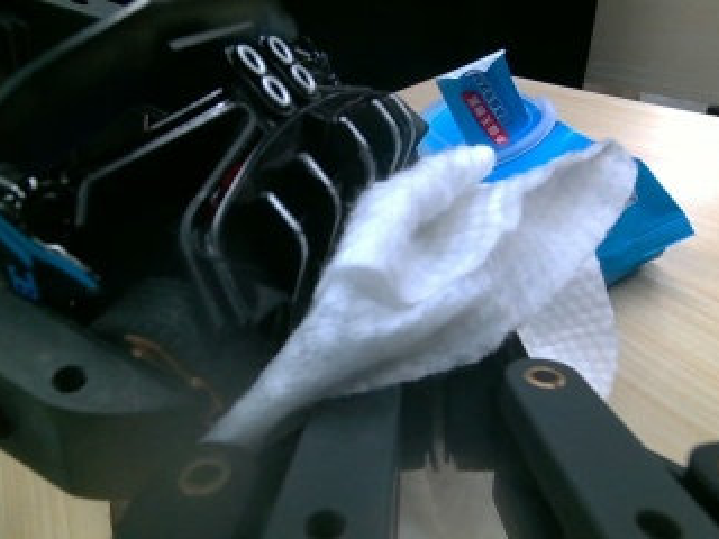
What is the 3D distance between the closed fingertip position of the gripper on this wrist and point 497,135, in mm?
186

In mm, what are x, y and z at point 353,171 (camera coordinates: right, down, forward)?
(-1, -18, 89)

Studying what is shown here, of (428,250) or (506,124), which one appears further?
(506,124)

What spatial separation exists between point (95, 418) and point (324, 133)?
0.06 m

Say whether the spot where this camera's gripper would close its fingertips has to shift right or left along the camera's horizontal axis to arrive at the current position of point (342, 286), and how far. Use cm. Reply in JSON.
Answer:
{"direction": "left", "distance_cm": 1.7}

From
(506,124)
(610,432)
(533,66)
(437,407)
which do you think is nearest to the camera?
(610,432)

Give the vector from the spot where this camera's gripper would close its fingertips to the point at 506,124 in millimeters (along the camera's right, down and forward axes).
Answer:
(67, -87, 154)

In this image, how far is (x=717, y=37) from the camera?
126.6 centimetres

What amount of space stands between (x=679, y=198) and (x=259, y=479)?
1.168ft

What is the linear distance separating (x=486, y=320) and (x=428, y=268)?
1.3 cm

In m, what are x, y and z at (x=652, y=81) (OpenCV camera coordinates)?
(0.908, -0.581, 1.454)

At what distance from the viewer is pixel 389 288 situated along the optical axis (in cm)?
6.8

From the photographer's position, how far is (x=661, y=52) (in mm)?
1393

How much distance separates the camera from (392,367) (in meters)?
0.07

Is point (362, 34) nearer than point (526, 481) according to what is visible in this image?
No

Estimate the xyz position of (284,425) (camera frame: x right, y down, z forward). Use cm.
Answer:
(-1.0, 2.1, 6.5)

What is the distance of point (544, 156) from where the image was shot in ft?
0.78

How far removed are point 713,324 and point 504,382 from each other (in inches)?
8.84

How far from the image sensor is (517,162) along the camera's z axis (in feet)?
0.80

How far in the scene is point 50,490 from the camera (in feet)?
0.75

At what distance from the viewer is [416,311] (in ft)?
0.23

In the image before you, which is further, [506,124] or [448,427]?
[506,124]

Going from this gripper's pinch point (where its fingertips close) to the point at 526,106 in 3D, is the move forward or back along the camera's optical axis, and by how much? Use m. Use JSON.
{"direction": "forward", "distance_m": 0.159}

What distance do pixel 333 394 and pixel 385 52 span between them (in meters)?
0.98

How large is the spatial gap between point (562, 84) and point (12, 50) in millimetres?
1331

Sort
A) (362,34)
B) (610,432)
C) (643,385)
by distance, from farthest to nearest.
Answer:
(362,34), (643,385), (610,432)

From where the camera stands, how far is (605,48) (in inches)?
59.45
